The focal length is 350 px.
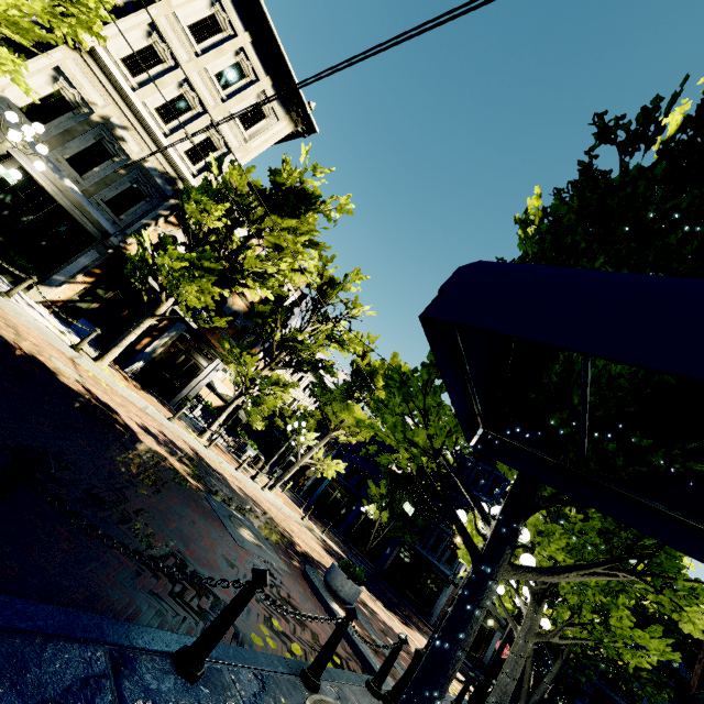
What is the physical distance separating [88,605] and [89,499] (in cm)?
171

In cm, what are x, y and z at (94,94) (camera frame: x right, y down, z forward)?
(-892, -892, 1217)

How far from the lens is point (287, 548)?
1042 cm

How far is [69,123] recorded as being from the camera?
12.1 m

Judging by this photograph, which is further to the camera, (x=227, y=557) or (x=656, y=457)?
(x=227, y=557)

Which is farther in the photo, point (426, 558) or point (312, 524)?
point (426, 558)

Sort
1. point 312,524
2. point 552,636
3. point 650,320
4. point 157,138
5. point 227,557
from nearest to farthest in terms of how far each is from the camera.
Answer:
point 650,320
point 227,557
point 552,636
point 157,138
point 312,524

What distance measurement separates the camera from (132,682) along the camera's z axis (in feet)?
7.35

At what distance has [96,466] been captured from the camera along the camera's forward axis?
5012mm

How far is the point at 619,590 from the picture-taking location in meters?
7.09

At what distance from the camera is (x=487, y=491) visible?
104ft

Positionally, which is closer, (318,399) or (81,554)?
(81,554)

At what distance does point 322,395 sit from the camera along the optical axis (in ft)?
61.9

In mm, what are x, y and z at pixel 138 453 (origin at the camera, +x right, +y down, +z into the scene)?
(-4300, 2045, 7074)

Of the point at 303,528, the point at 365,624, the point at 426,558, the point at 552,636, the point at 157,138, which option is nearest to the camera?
the point at 552,636

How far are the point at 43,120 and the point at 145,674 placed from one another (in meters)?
16.1

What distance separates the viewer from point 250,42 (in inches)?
589

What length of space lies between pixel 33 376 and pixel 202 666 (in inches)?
237

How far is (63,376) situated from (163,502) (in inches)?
164

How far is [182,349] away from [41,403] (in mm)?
11993

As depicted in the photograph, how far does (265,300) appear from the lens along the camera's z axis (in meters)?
16.2

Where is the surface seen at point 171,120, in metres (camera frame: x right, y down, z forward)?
(-7.17, -9.17, 13.95)

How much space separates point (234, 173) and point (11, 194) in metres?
7.59
